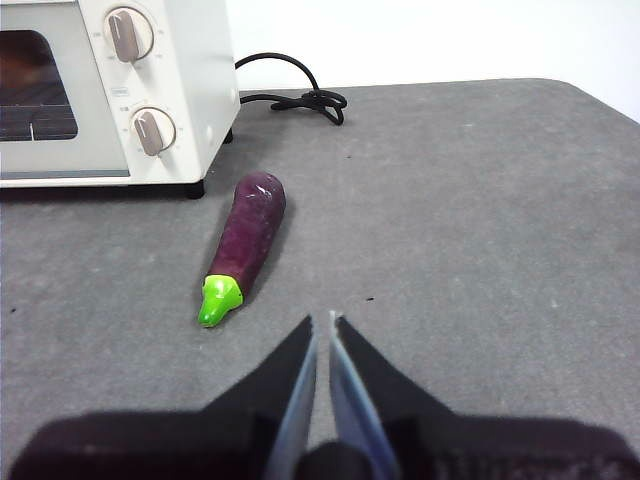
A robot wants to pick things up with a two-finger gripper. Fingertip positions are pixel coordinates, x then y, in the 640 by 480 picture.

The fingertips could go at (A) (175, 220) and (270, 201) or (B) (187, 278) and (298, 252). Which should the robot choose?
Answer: B

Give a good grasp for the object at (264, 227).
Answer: [[213, 246], [292, 235]]

